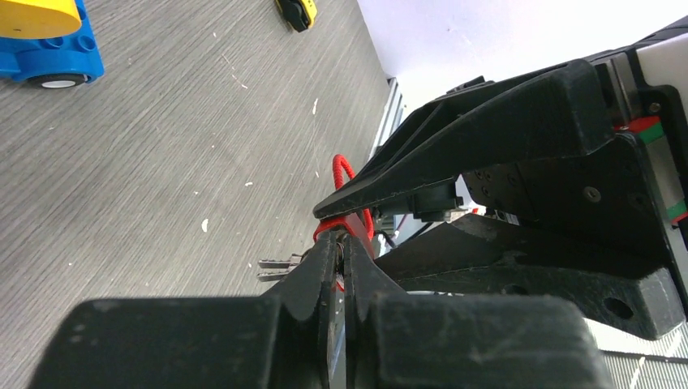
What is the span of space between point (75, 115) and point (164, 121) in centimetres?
6.0

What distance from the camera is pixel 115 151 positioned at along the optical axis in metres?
0.23

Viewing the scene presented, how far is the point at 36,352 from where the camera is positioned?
18.3 centimetres

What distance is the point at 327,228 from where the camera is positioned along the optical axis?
0.518 feet

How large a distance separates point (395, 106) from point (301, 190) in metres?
0.41

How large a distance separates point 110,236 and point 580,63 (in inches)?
10.00

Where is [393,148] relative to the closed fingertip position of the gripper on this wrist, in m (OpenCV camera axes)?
(0.028, -0.041, 0.023)

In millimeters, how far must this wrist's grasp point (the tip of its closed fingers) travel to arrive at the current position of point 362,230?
23

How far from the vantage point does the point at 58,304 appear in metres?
0.19

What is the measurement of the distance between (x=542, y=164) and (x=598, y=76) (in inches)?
1.42

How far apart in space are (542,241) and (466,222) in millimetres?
46

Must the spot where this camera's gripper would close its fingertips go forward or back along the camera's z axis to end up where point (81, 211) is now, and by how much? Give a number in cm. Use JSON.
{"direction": "forward", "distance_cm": 5.9}

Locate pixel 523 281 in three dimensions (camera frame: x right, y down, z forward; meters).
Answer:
(0.065, 0.031, 0.125)

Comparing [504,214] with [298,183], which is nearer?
[504,214]

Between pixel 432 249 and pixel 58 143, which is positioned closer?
pixel 432 249

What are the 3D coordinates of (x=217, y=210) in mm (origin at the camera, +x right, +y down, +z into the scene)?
(-108, 13, 300)

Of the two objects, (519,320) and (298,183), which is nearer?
(519,320)

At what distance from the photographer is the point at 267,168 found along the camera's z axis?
1.189 feet

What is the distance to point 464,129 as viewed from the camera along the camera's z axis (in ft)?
0.37

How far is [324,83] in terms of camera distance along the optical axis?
0.48 metres

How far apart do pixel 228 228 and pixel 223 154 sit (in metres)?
0.07

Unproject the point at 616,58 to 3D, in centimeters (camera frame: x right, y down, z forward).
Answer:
(7.1, -3.6, 9.1)

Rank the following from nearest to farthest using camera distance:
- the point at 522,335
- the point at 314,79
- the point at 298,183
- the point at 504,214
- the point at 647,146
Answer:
the point at 522,335, the point at 647,146, the point at 504,214, the point at 298,183, the point at 314,79

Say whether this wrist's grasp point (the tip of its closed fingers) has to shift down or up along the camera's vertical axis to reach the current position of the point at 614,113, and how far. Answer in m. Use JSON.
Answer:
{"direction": "up", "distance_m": 0.041}

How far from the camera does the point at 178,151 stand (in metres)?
0.27

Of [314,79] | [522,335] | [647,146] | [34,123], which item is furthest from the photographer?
[314,79]

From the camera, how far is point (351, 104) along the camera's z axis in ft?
1.83
